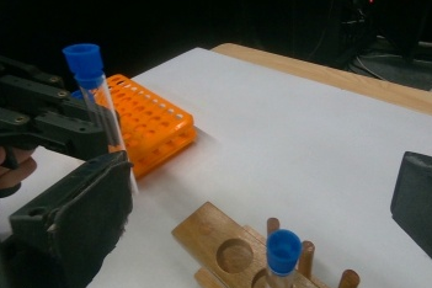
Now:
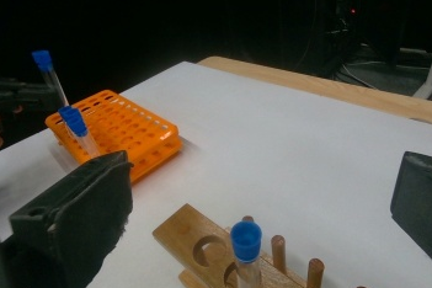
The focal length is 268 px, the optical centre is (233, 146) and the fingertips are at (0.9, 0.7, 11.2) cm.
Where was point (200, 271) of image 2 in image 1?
[224, 278]
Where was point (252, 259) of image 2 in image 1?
[288, 272]
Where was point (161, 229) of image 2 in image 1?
[181, 228]
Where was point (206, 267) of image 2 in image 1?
[231, 274]
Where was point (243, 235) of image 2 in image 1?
[279, 245]
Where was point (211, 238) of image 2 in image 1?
[235, 241]
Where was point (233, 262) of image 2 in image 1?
[262, 270]
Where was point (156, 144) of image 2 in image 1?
[171, 134]
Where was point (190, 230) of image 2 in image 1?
[212, 231]
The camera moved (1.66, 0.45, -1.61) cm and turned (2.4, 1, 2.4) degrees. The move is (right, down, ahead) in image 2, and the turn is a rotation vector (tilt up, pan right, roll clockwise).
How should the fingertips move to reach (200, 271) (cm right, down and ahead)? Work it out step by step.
Same point in image 1: (224, 278)
Lens distortion: small
Without the rotation = (224, 278) rotated by (-2.4, -1, -2.4) degrees = (225, 293)
Disparity in x = 225 − 200 = 25 px
Pixels from centre = 225 − 233 = -8 px
Depth = (focal length × move right − pixels from centre × move ahead) / disparity = (268 × 1.66 − (-8) × (-1.61)) / 25 = (444.88 − 12.88) / 25 = 432 / 25 = 17.3 cm
Right of the camera = (x − centre x) × depth / focal length = (200 − 233) × 17.3 / 268 = -2.1 cm
Down from the camera = (y − centre y) × depth / focal length = (271 − 146) × 17.3 / 268 = 8.1 cm
Offset = (right, down, depth) − fingertips = (-2.1, 8.1, 17.3) − (0.9, 0.7, 11.2) = (-3.0, 7.4, 6.1) cm
Is that point where the fingertips would close? no
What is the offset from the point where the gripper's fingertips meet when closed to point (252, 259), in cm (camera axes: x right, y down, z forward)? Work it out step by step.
Same point in image 1: (288, 272)
Lens distortion: small
Without the rotation = (288, 272) rotated by (-2.4, -1, -2.4) degrees = (290, 283)
Disparity in x = 290 − 252 = 38 px
Pixels from centre = 290 − 233 = 57 px
Depth = (focal length × move right − pixels from centre × move ahead) / disparity = (268 × 1.66 − 57 × (-1.61)) / 38 = (444.88 − (-91.77)) / 38 = 536.65 / 38 = 14.1 cm
Right of the camera = (x − centre x) × depth / focal length = (252 − 233) × 14.1 / 268 = 1.0 cm
Down from the camera = (y − centre y) × depth / focal length = (259 − 146) × 14.1 / 268 = 5.9 cm
Offset = (right, down, depth) − fingertips = (1.0, 5.9, 14.1) − (0.9, 0.7, 11.2) = (0.1, 5.2, 2.9) cm
Is that point where the fingertips would close? no
